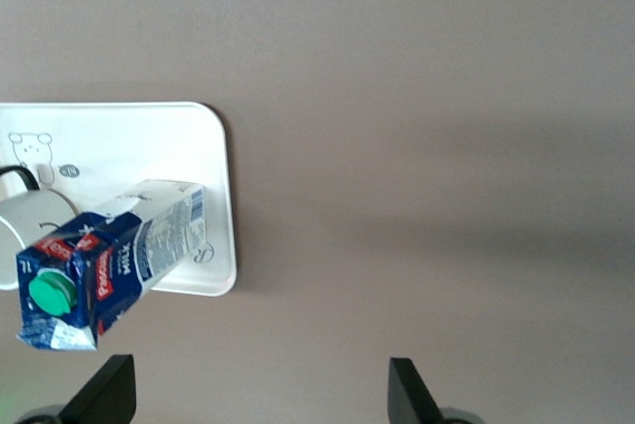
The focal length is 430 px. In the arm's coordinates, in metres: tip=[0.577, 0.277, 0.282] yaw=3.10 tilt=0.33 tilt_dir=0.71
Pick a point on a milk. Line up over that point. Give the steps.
Milk: pixel (104, 270)
Where the gripper would land: (350, 178)
Offset right in the image ≈ -0.166 m
Offset up in the image ≈ -0.037 m
Image right, in the arm's axes = (cos(yaw), sin(yaw)) = (cos(3.10), sin(3.10)) = (-0.999, 0.042)
Image up, in the arm's axes = (-sin(yaw), cos(yaw)) = (-0.042, -0.999)
Move = offset right · image right + offset up · image up = -0.166 · (-0.999, 0.042) + (-0.037) · (-0.042, -0.999) = (0.167, 0.030) m
Goal = tip + move = (0.577, 0.277) + (0.167, 0.030) = (0.744, 0.307) m
Distance to move = √(0.167² + 0.030²) = 0.170 m
Lined up already (within 0.02 m)? 0.170 ≥ 0.02, so no
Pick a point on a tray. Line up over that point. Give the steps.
Tray: pixel (157, 132)
Where the gripper would land: (350, 178)
Offset right in the image ≈ -0.204 m
Offset up in the image ≈ 0.041 m
Image right, in the arm's axes = (cos(yaw), sin(yaw)) = (cos(3.10), sin(3.10)) = (-0.999, 0.042)
Image up, in the arm's axes = (-sin(yaw), cos(yaw)) = (-0.042, -0.999)
Move = offset right · image right + offset up · image up = -0.204 · (-0.999, 0.042) + 0.041 · (-0.042, -0.999) = (0.202, -0.050) m
Goal = tip + move = (0.577, 0.277) + (0.202, -0.050) = (0.779, 0.227) m
Distance to move = √(0.202² + (-0.050)²) = 0.208 m
Lined up already (within 0.02 m)? 0.208 ≥ 0.02, so no
